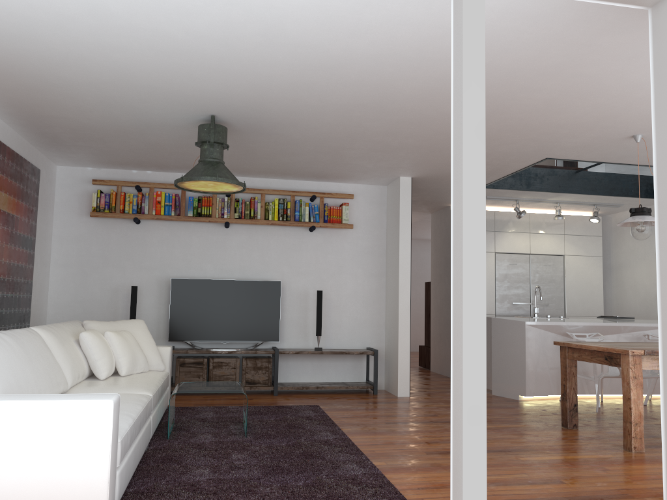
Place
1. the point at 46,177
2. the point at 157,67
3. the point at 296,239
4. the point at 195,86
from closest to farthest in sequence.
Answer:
1. the point at 157,67
2. the point at 195,86
3. the point at 46,177
4. the point at 296,239

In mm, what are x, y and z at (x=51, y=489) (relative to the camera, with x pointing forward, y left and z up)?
(2371, 1159, -983)

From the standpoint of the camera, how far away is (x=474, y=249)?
2025 mm

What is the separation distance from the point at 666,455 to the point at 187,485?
233 centimetres

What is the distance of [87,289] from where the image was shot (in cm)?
645

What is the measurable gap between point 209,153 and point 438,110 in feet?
6.00

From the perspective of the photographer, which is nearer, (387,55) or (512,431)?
(387,55)

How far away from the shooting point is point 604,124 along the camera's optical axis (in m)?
4.64

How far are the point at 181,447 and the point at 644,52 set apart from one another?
3.83 m

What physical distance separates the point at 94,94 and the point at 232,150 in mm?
1669

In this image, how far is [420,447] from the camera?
4182 millimetres

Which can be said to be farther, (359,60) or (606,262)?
(606,262)

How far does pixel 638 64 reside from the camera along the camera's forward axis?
3492 mm

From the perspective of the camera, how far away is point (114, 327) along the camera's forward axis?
198 inches

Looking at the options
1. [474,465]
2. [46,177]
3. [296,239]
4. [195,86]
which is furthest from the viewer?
[296,239]

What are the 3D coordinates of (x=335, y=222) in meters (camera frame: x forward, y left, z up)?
(6.90, -0.03, 0.32)

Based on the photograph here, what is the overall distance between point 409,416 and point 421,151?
98.7 inches

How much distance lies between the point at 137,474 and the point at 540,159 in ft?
15.1

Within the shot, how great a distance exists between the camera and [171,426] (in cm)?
445

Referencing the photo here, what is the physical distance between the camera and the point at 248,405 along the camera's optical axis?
18.3ft

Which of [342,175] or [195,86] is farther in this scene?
[342,175]

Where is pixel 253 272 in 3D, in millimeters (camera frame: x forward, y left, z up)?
(6817, 942, -265)

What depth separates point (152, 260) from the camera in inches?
260
